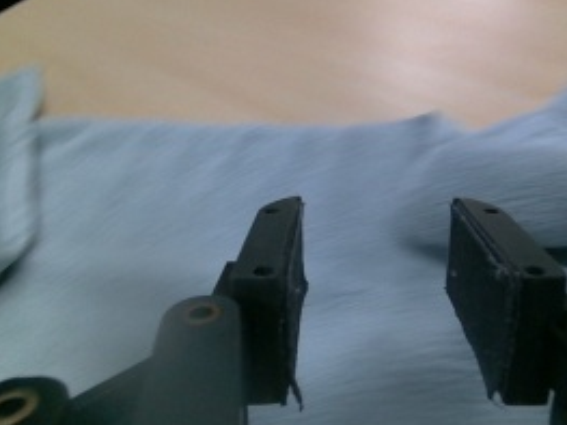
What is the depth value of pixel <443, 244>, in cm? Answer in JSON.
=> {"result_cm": 19.0}
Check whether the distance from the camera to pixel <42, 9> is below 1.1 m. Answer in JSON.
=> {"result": true}
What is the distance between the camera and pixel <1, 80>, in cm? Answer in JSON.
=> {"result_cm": 38.8}
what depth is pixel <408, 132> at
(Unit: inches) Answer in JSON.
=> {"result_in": 9.4}
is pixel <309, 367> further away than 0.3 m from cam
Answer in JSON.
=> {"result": false}
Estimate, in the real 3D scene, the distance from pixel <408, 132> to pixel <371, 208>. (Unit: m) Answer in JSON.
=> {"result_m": 0.053}
